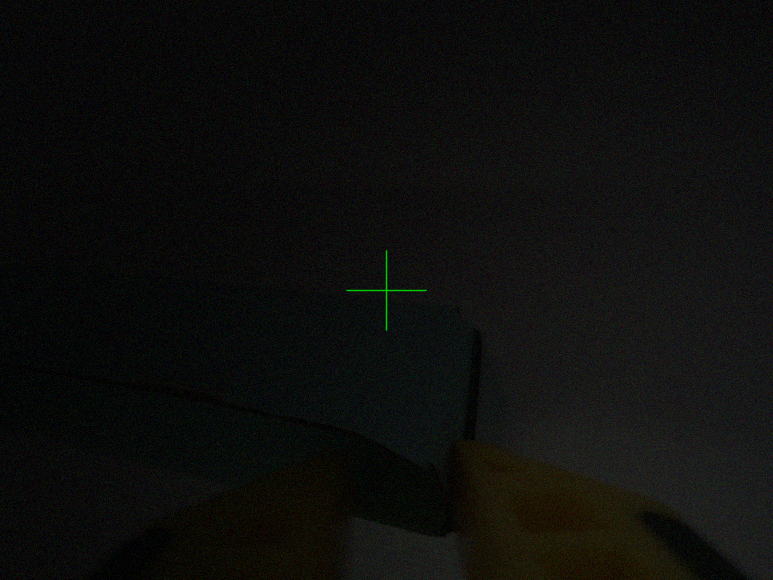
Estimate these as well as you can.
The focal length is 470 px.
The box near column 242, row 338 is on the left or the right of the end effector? left
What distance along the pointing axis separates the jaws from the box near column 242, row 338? 18 millimetres
